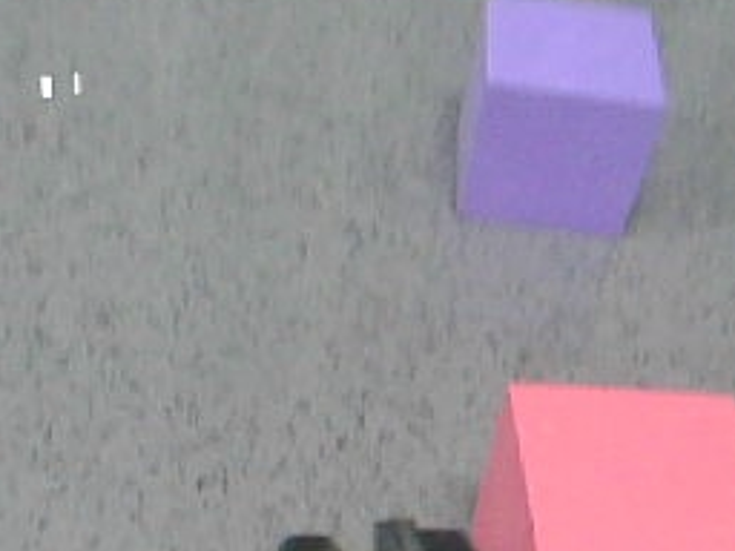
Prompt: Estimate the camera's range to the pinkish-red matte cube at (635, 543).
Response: 32.2 centimeters

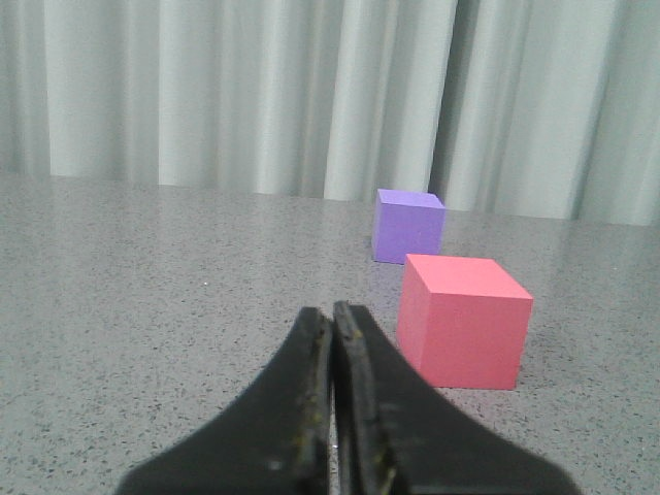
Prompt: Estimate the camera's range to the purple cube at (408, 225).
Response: 47.8 centimeters

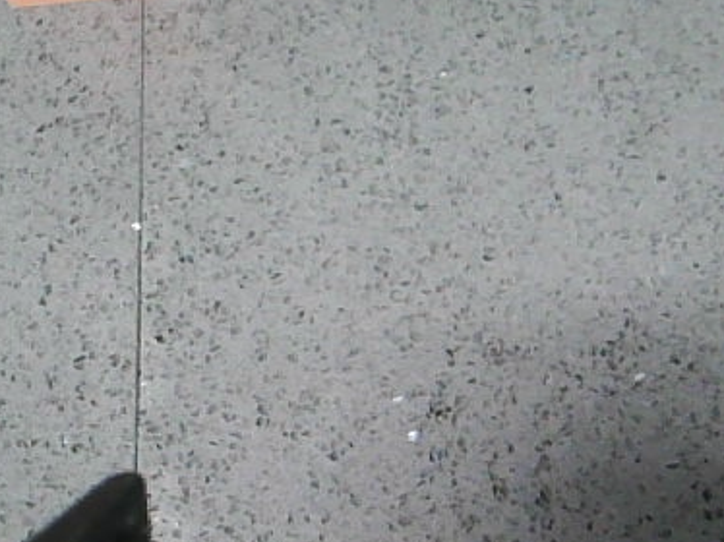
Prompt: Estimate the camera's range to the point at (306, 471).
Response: 25.8 centimeters

